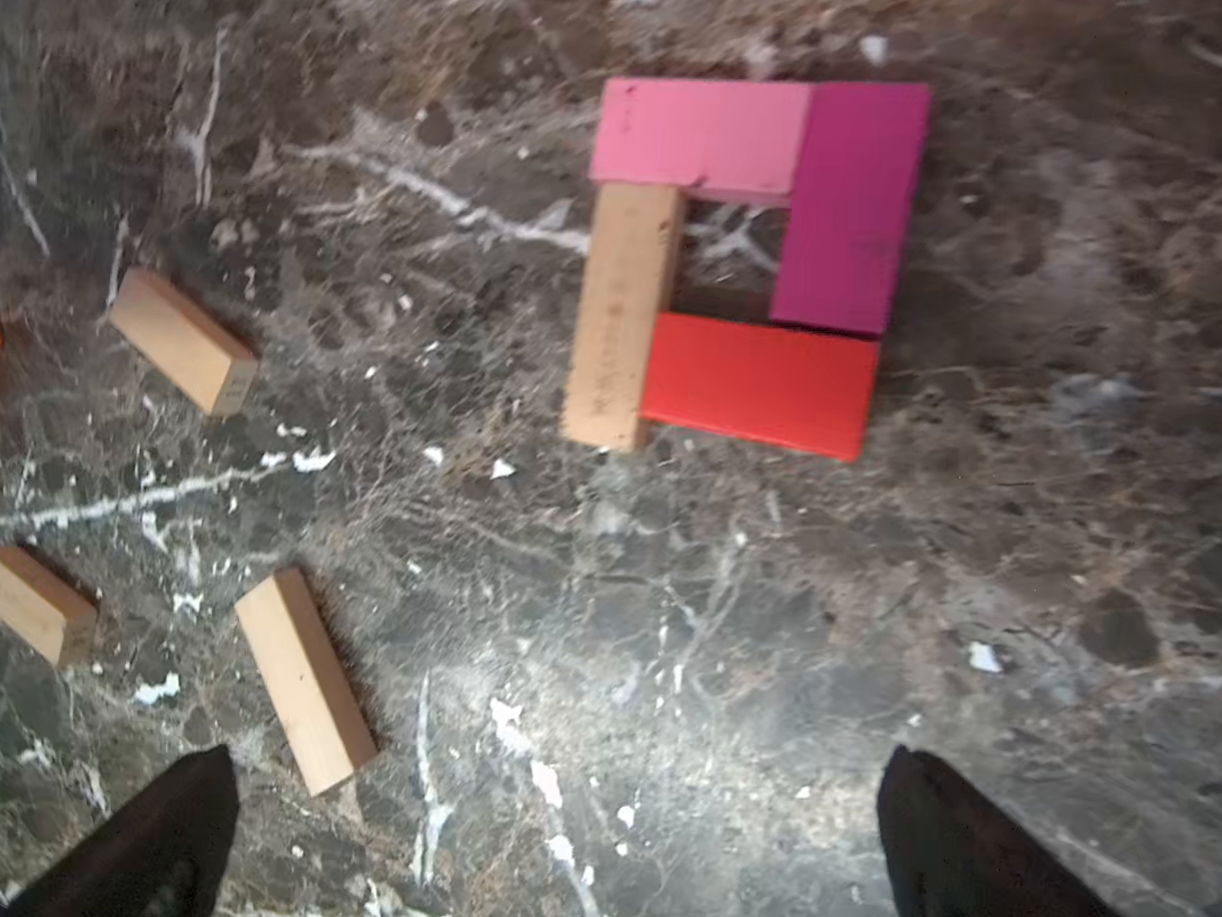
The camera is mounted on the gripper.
**How long is the red block near (776, 385) from one end to the other?
(A) 6.0 cm
(B) 10.6 cm**
A

**Identify the one closer to the camera: the plain tan wooden block near (29, 598) or the red block near (776, 385).
(A) the red block
(B) the plain tan wooden block**
A

**How far apart, point to point, are the plain tan wooden block near (29, 598) and the magenta block near (856, 176)?
(A) 38.8 cm
(B) 65.6 cm**
A

